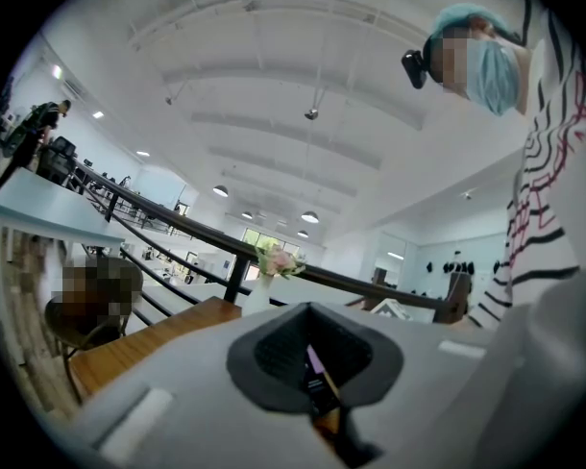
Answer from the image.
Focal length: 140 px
**Depth to the point at (385, 261), please.**
~12.0 ft

**What distance separates the point at (261, 131) from the camera?**
~11.0 ft

**Is the point at (256, 221) farther from the camera than the point at (418, 304), or is it the other way around?**
The point at (256, 221)

**What's the z-distance of the point at (271, 177) from the camera?**
~16.2 ft

**Which has more distance from the camera: the point at (334, 127) or the point at (182, 269)?**
The point at (182, 269)

**The point at (334, 127) is how far from the point at (385, 261)?**
~12.3 ft

